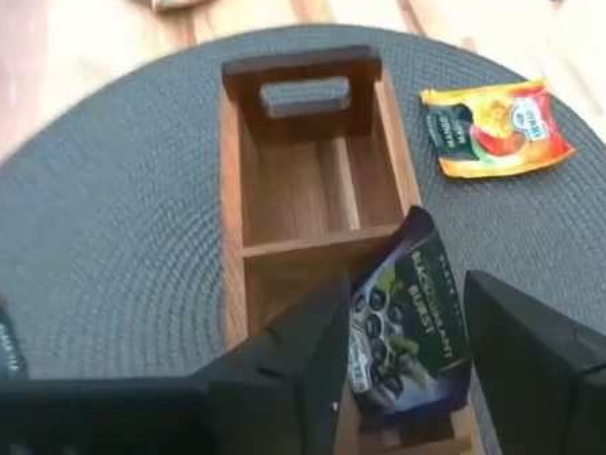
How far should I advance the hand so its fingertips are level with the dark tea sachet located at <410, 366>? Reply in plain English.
Only counting the approach direction, the dark tea sachet located at <410, 366> is forward of the fingertip plane by 2.4 cm.
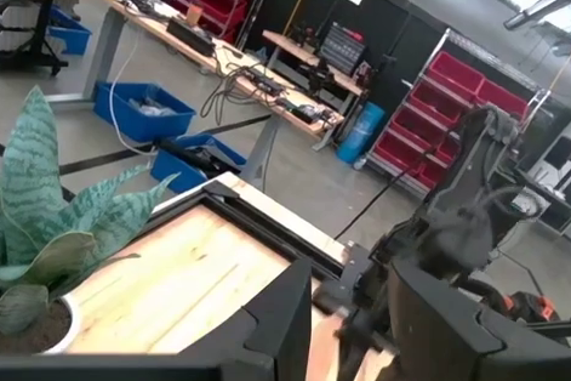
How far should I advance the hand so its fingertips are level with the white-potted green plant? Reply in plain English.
Only counting the approach direction, the white-potted green plant is forward of the fingertip plane by 16.9 cm.
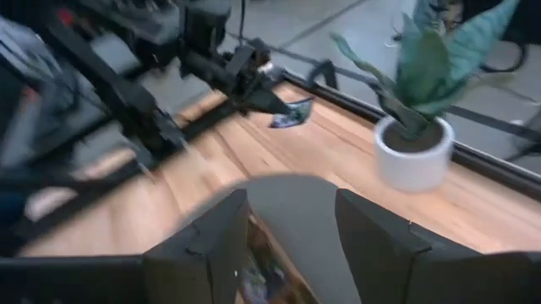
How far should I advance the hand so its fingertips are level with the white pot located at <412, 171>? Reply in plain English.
Only counting the approach direction, the white pot is forward of the fingertip plane by 23.9 cm.
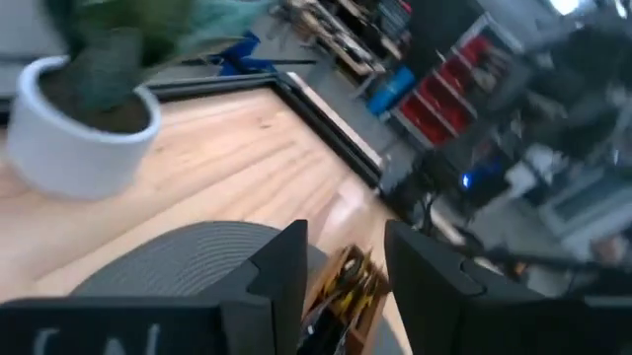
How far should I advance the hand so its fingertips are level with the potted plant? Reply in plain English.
Only counting the approach direction, the potted plant is forward of the fingertip plane by 13.5 cm.
